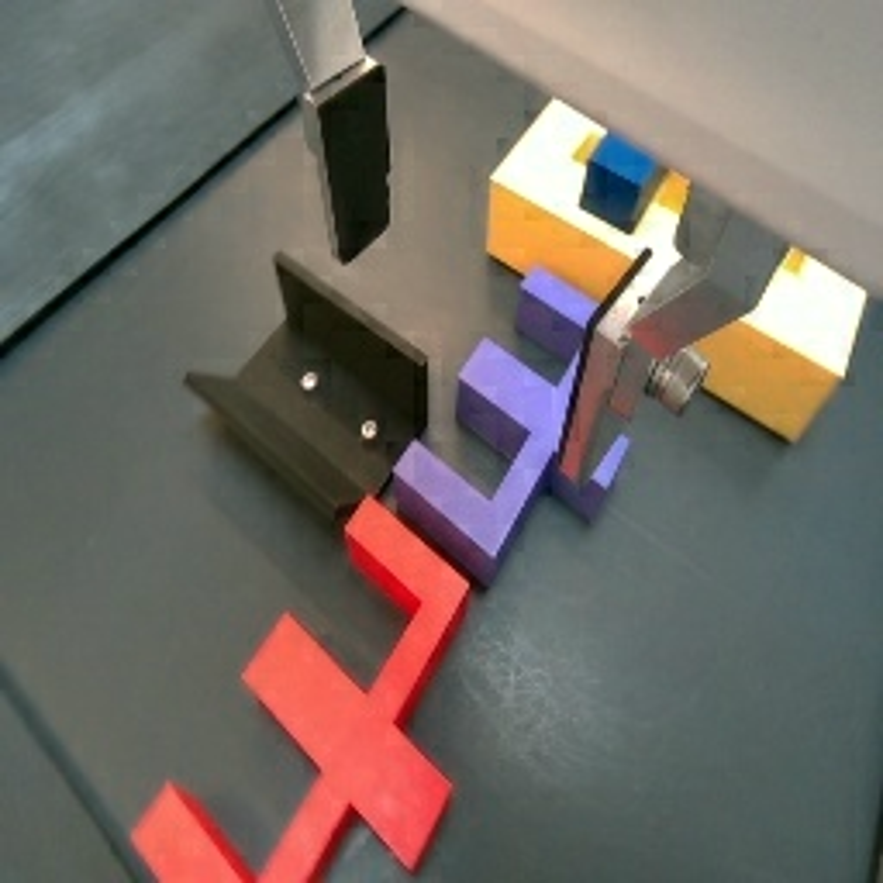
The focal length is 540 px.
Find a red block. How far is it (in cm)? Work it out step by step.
Pixel: (367, 764)
Opposite edges: (245, 675), (442, 809)
Span in the image = √((442 - 245)² + (809 - 675)²) = 238 px
Physical span ≈ 10.0 cm
Distance = focal length × physical span / span in the image = 540 × 10.0 / 238 = 22.7 cm
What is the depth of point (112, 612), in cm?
29.5
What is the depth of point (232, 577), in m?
0.30
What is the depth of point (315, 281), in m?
0.34
